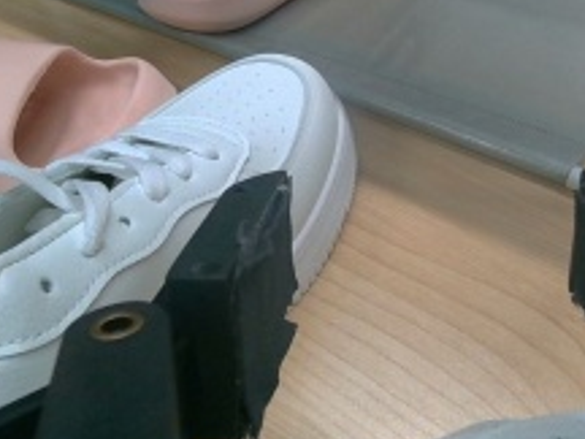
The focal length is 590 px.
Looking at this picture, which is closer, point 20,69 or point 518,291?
point 518,291

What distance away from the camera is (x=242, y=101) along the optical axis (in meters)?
0.251

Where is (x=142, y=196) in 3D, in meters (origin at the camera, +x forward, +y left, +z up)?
(0.186, 0.044, 0.007)

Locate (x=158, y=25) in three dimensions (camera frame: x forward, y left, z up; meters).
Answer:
(0.416, 0.091, 0.134)

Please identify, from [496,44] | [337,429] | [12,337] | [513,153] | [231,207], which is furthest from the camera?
[496,44]

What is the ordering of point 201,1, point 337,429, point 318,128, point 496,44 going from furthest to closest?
point 201,1 > point 496,44 > point 318,128 > point 337,429

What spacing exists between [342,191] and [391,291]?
5.0 cm

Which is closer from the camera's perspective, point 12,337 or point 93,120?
point 12,337

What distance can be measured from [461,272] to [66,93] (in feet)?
0.730

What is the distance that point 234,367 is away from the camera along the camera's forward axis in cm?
7.6

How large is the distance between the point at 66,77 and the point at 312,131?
151mm

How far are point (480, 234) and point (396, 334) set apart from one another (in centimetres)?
6.1

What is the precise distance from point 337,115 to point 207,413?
0.664 ft

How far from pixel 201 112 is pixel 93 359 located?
7.60 inches

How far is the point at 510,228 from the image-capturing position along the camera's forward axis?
0.251m

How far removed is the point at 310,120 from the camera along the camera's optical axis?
0.245m

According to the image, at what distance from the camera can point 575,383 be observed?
20.2 centimetres

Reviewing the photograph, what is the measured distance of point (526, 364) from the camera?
0.691 ft

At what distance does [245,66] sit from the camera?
27.2 cm

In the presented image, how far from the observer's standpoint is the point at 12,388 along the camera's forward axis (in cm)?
14.7

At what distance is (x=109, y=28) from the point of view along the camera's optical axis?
43.6 cm

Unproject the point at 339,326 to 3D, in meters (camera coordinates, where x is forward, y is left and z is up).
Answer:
(0.239, -0.020, -0.043)

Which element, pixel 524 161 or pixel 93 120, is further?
pixel 93 120
